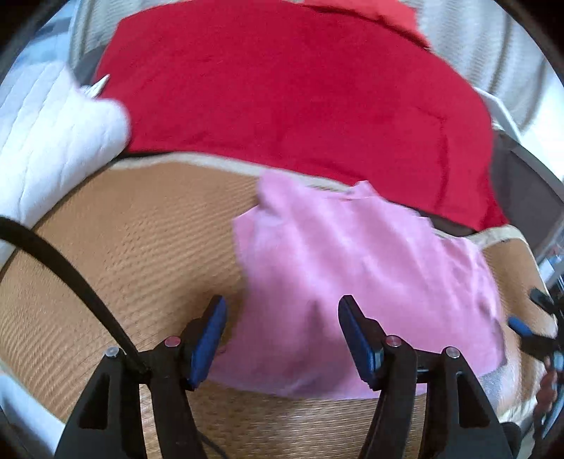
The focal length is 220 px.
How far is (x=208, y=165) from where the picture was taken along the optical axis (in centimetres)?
35.0

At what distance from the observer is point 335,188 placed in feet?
1.153

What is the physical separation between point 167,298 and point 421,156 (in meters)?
0.519

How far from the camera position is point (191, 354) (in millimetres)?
71

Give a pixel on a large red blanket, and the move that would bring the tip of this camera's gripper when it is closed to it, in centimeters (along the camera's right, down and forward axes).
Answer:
[292,102], offset (2.3, -29.3, 21.9)

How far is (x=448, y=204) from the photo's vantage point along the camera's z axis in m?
0.408

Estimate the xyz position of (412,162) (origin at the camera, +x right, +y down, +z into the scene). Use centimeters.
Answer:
(28.3, -16.6, 38.3)

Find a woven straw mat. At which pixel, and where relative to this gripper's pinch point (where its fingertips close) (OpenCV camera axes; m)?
(134, 247), offset (-0.161, -0.027, 0.069)

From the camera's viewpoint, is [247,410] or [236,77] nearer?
[247,410]

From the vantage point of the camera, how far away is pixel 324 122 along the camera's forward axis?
363 mm

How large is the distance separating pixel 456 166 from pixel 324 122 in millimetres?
365

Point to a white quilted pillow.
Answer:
(53, 141)

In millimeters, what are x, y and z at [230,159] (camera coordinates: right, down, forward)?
(-91, -145, 367)

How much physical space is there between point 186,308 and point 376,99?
0.483 m

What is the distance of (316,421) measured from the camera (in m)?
0.114

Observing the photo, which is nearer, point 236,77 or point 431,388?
point 431,388

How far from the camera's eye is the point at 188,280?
0.191 meters

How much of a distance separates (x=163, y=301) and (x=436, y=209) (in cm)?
54.2

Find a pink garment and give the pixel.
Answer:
(356,275)

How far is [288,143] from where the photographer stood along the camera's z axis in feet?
1.225

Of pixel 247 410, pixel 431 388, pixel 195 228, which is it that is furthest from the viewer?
pixel 195 228
